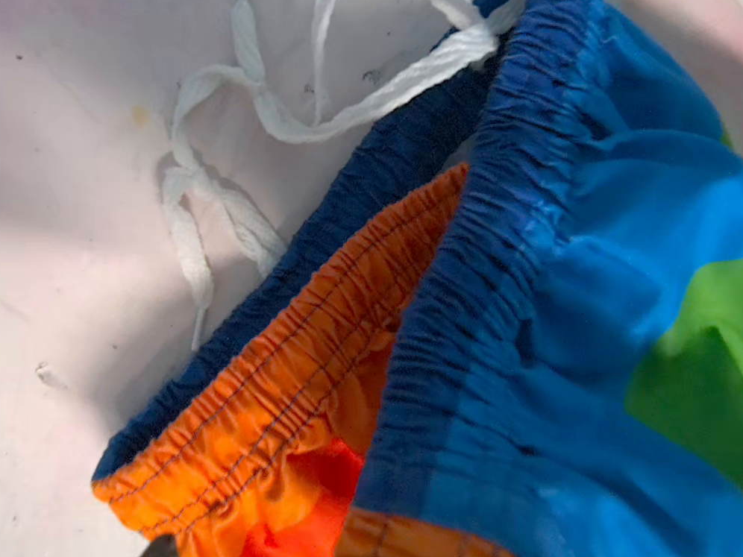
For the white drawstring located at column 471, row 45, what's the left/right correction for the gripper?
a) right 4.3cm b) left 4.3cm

a

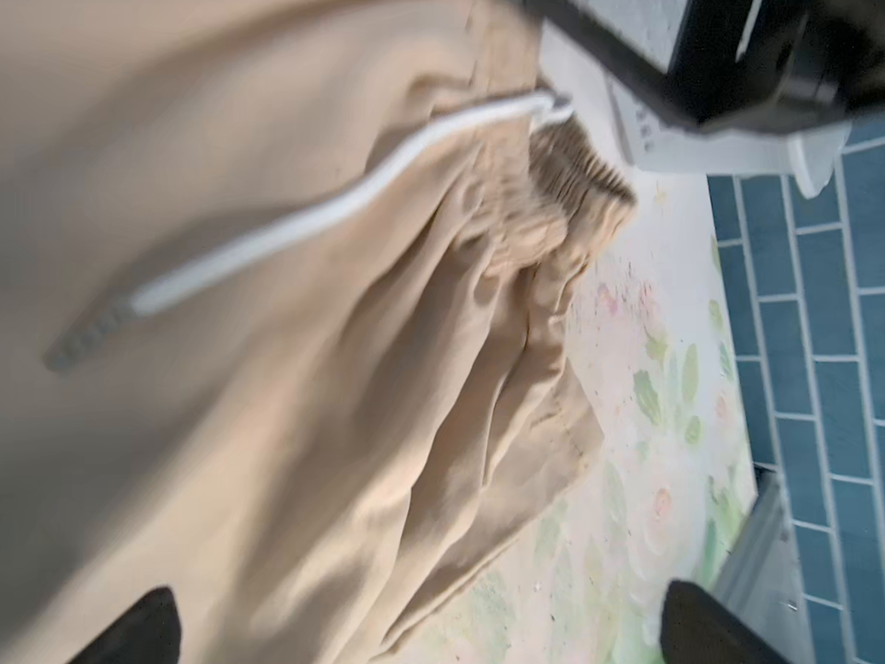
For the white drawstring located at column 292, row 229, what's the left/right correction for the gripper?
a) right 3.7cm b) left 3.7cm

b

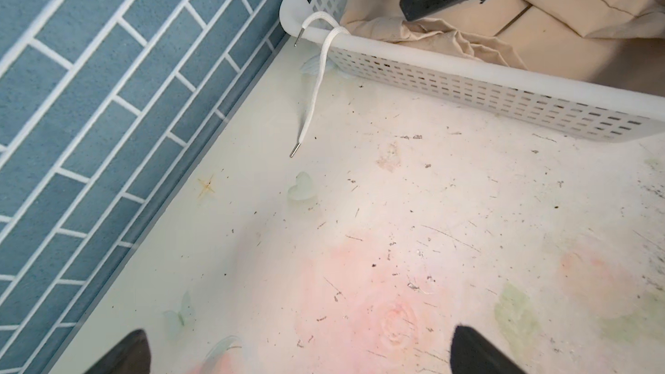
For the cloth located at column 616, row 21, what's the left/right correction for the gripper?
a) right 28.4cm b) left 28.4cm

a

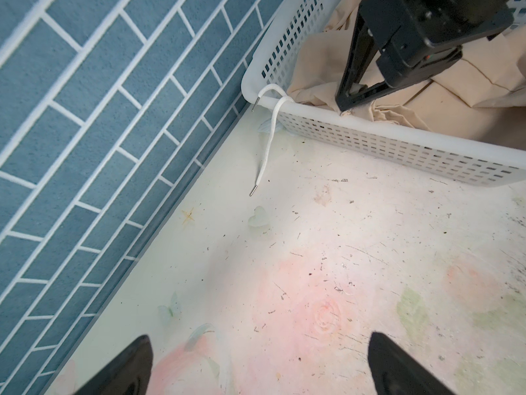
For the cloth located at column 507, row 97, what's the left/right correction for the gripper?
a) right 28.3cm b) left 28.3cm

a

